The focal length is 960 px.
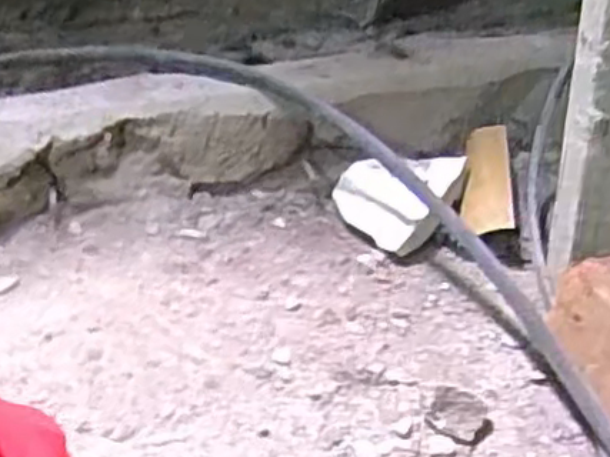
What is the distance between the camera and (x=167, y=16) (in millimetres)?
1099

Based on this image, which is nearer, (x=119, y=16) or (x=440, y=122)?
(x=440, y=122)

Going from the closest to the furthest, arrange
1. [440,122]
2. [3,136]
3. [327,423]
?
1. [327,423]
2. [3,136]
3. [440,122]

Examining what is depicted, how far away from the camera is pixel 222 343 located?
0.70 meters

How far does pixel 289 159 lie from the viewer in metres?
0.84

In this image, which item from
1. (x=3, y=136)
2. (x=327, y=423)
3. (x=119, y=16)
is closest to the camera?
(x=327, y=423)

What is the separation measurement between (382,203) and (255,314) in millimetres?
160

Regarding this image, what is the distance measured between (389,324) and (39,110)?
1.139ft

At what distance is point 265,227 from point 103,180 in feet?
0.46

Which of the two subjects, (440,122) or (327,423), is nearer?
(327,423)

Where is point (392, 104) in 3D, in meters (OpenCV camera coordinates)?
(0.078, -0.109, 0.863)

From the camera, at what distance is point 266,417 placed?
64.0 cm

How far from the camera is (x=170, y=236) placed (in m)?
0.79

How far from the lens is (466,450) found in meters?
0.62

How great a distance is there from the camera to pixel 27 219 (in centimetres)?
79.9

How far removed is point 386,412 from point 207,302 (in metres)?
0.17

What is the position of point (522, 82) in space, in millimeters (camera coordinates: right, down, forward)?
(203, -136, 903)

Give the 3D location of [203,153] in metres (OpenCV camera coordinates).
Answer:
(-0.087, -0.064, 0.828)

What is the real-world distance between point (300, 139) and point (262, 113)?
0.04 metres

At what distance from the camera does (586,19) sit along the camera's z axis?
0.68 metres

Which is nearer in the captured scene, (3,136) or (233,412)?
(233,412)

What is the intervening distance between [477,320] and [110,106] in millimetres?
355

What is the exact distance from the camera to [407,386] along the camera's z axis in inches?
26.10
